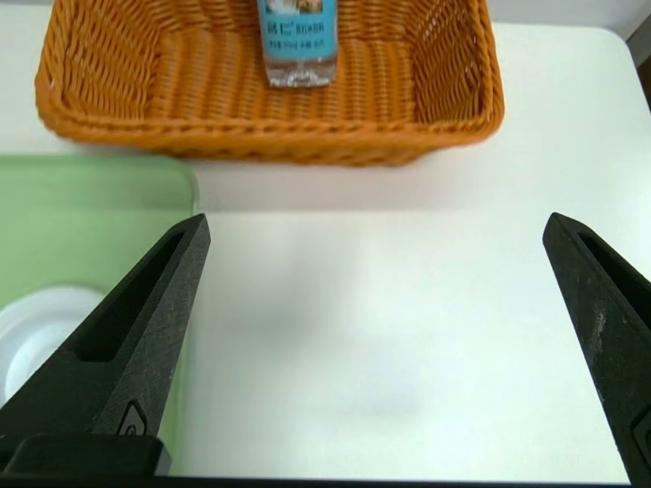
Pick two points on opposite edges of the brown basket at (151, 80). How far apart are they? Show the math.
Physical size ≈ 29.8 cm
Edge pixels: (35, 82), (500, 82)
Size in pixels = 500 - 35 = 465 px
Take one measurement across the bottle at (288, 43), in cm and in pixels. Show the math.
Physical size ≈ 5.4 cm
Edge pixels: (262, 43), (336, 43)
Size in pixels = 336 - 262 = 74 px
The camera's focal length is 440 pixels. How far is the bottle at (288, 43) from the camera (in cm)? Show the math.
Distance = focal length * physical size / size in pixels = 440 * 5.4 / 74 = 32.1 cm
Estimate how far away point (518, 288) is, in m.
0.34
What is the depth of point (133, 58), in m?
0.35
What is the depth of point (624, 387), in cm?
8.2
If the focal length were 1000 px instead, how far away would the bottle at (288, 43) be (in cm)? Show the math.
Distance = focal length * physical size / size in pixels = 1000 * 5.4 / 74 = 73.0 cm
